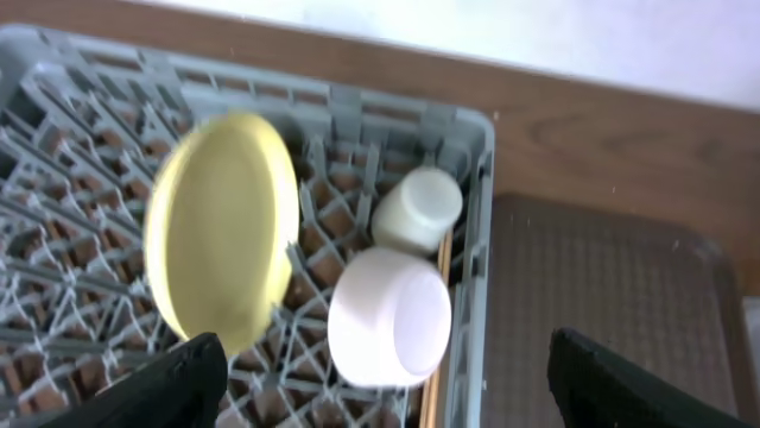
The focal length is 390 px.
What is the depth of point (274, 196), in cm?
36.6
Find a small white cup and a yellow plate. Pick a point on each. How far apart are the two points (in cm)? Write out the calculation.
Small white cup: pixel (388, 316), depth ≈ 27.8 cm
Yellow plate: pixel (222, 208), depth ≈ 30.5 cm
Difference across the image ≈ 15.3 cm
Depth difference = 30.5 - 27.8 = 2.7 cm
Straight-line distance = sqrt(difference across the image^2 + depth difference^2) = sqrt(15.3^2 + 2.7^2) = 15.5 cm
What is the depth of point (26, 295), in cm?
35.8
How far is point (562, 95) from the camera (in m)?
0.53
